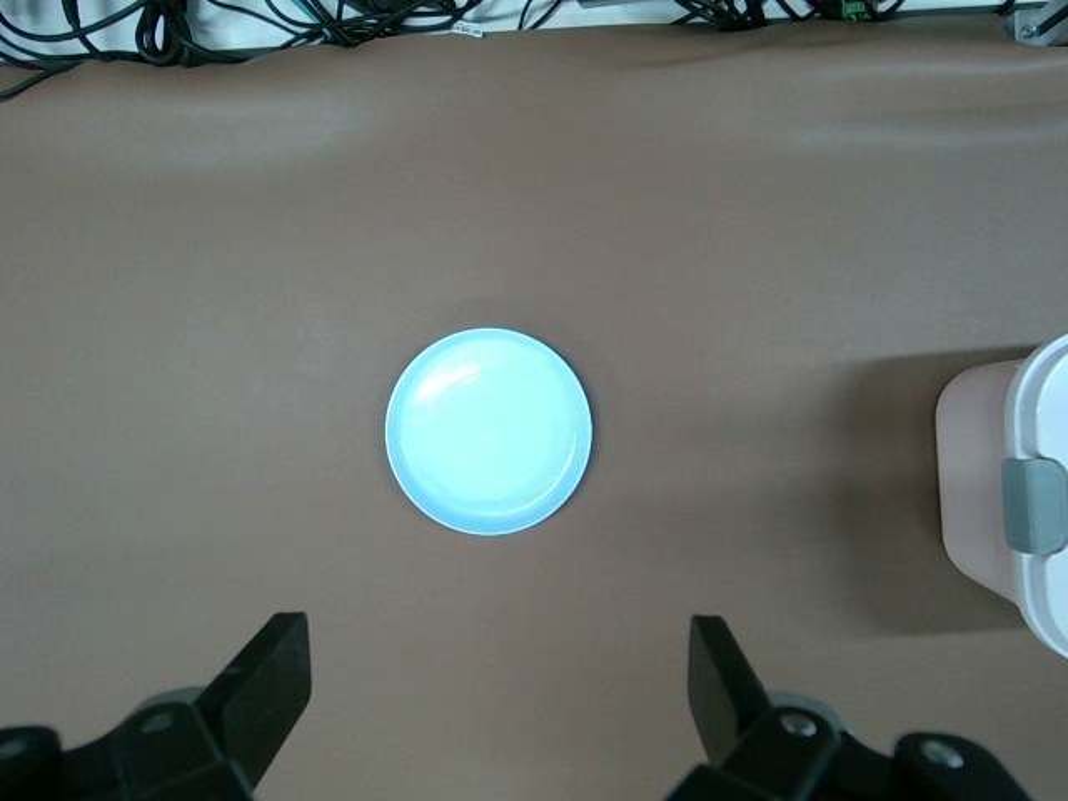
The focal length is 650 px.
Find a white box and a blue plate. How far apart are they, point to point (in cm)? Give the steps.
White box: pixel (1043, 501), depth ≈ 43.2 cm
Blue plate: pixel (489, 431), depth ≈ 59.3 cm
Difference in the image plane ≈ 38.7 cm
Depth difference = 59.3 - 43.2 = 16.1 cm
Distance = √(difference in the image plane² + depth difference²) = √(38.7² + 16.1²) = 41.9 cm
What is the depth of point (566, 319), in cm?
59.5
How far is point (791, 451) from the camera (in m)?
0.593
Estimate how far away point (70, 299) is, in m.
0.604
